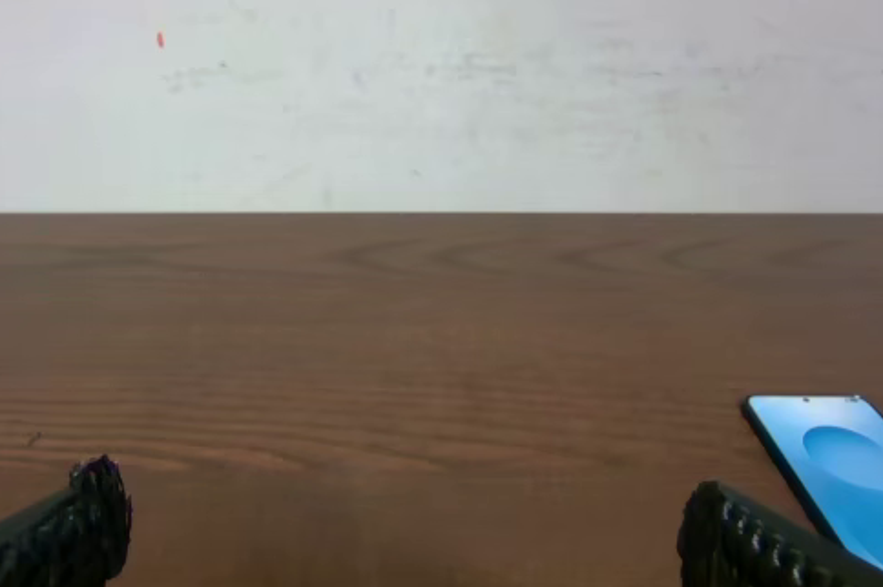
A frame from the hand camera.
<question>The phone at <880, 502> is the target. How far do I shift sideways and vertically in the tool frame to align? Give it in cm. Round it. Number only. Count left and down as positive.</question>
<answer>[-24, 14]</answer>
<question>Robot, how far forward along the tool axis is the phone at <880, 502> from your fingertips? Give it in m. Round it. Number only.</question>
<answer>0.15</answer>
